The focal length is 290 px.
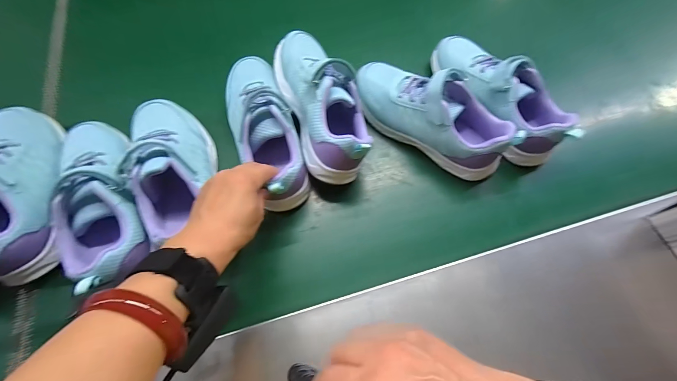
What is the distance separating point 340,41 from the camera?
3.270 ft

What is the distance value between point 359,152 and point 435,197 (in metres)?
0.15

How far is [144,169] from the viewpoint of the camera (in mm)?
321

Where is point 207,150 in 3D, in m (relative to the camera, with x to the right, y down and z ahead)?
(-0.182, -0.055, 0.407)

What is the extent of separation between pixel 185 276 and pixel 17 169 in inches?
12.31

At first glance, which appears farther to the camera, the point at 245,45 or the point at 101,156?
the point at 245,45

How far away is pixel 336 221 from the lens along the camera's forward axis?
1.323 ft

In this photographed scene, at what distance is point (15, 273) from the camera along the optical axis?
12.86 inches

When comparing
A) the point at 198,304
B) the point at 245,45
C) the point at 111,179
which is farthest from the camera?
the point at 245,45

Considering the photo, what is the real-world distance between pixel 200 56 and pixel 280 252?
0.73 m

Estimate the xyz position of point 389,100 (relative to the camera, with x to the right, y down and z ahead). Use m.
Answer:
(0.072, -0.128, 0.416)

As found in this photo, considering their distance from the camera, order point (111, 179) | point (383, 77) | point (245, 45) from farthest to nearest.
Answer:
point (245, 45)
point (383, 77)
point (111, 179)

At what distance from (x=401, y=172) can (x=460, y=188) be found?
3.41 inches

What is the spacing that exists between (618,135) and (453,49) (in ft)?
0.91

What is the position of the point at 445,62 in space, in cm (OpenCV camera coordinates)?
(16.8, -20.2, 46.2)

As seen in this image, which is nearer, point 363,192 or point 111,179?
point 111,179

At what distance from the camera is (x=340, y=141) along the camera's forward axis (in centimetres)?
34.2

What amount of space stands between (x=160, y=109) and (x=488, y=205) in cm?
47.2

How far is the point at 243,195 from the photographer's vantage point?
28.2cm

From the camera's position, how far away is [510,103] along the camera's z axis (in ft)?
1.29

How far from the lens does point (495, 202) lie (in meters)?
0.41

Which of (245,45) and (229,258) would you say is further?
(245,45)

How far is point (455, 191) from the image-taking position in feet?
1.38
